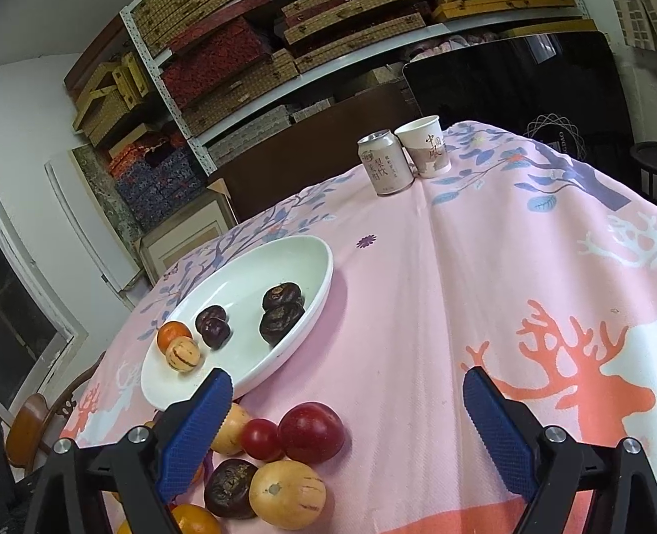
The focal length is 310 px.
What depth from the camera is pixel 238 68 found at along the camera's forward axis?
967 mm

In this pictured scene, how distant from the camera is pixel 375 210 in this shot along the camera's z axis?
1.416 feet

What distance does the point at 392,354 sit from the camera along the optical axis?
0.204 m

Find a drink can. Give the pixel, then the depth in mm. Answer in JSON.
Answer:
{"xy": [385, 163], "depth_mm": 424}

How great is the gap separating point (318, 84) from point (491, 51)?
72.6cm

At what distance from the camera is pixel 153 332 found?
0.471 m

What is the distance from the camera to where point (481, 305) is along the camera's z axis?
0.622 ft

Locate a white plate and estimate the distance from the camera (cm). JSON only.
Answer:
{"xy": [257, 265], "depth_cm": 40.8}

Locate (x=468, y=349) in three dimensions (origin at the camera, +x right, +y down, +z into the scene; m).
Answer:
(0.085, 0.050, 0.169)

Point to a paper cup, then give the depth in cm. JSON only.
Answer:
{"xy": [425, 145], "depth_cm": 40.5}

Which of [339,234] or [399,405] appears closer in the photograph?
[399,405]

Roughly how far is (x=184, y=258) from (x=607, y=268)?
840 mm

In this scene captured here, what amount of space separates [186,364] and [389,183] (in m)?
0.362

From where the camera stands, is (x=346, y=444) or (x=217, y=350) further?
(x=217, y=350)

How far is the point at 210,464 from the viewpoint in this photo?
0.193 meters

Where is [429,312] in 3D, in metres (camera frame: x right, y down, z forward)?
(0.075, 0.034, 0.218)

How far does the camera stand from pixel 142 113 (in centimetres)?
129.1

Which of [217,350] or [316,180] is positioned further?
[316,180]

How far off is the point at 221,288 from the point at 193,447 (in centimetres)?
35.8

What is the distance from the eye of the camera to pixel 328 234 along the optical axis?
1.419 feet
